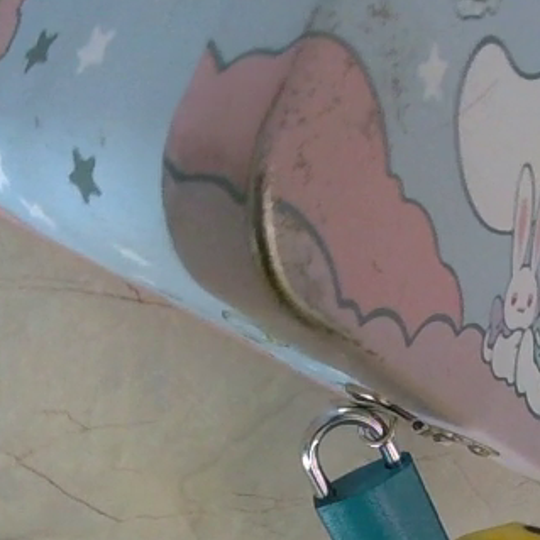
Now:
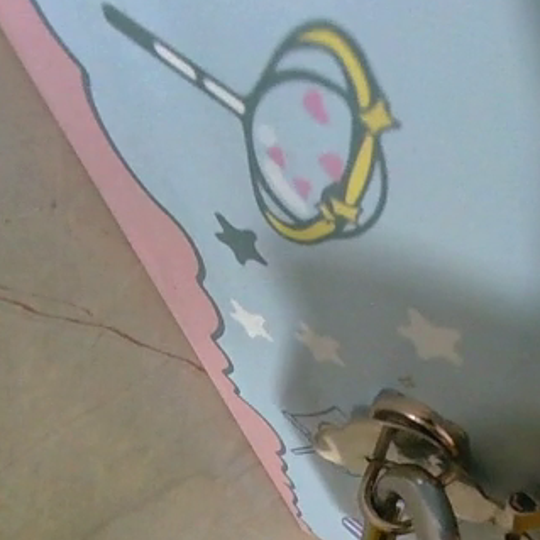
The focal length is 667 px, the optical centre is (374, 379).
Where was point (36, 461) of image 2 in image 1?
[220, 389]
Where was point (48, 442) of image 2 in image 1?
[224, 379]
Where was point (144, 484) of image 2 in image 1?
[277, 398]
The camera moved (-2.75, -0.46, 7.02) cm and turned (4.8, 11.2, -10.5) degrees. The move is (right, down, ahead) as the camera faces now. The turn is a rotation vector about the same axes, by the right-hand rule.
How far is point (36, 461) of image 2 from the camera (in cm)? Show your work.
Match in image 1: (220, 389)
Lens distortion: small
With the camera's turn undone = (220, 389) rotated by (-4.8, -11.2, 10.5) degrees = (70, 405)
Shift in y = 405 - 461 = -56 px
Pixels from centre = 405 - 379 = 26 px
Depth = (focal length * move down - pixels from centre * move ahead) / shift = (667 * (-0.46) - 26 * 7.02) / (-56) = (-306.82 - 182.52) / (-56) = -489.34 / (-56) = 8.7 cm
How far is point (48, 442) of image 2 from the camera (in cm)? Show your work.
Match in image 1: (224, 379)
Lens distortion: small
With the camera's turn undone = (224, 379) rotated by (-4.8, -11.2, 10.5) degrees = (77, 395)
Shift in y = 395 - 442 = -47 px
Pixels from centre = 395 - 379 = 16 px
Depth = (focal length * move down - pixels from centre * move ahead) / shift = (667 * (-0.46) - 16 * 7.02) / (-47) = (-306.82 - 112.32) / (-47) = -419.14 / (-47) = 8.9 cm
